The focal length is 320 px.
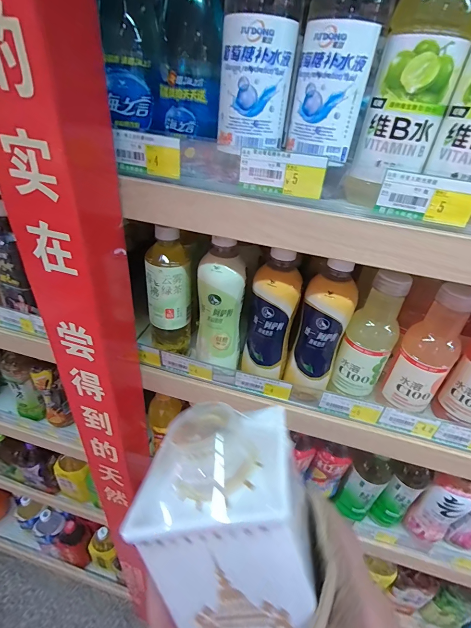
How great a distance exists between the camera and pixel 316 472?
0.60 metres

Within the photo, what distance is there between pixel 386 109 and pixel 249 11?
0.465 ft

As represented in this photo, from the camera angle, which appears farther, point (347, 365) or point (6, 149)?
point (347, 365)

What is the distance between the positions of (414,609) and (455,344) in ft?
2.57

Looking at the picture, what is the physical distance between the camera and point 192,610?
6.01 inches

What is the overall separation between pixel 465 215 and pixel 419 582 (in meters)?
0.84

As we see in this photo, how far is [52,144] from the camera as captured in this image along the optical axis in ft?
0.84

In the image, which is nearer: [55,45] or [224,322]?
[55,45]

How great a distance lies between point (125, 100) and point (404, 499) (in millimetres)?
718

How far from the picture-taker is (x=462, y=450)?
0.43 meters

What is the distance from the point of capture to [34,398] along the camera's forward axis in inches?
28.07

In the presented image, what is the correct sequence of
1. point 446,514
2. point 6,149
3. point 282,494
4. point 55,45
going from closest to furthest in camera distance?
point 282,494, point 55,45, point 6,149, point 446,514

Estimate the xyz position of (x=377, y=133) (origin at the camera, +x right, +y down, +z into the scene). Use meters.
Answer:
(0.129, -0.163, 0.294)

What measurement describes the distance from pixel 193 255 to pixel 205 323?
110 millimetres

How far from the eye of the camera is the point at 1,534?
1188 mm

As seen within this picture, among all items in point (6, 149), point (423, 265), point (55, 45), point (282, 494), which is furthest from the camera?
point (423, 265)

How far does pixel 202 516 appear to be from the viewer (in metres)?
0.14

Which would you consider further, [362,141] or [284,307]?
[284,307]

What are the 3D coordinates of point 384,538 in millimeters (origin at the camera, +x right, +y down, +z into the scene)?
(274, 414, 598)

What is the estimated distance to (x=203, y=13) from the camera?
30.4cm

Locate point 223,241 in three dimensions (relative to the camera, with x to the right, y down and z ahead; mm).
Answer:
(-15, -87, 387)

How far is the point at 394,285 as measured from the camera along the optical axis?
385 mm

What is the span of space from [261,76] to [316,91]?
5.1 centimetres
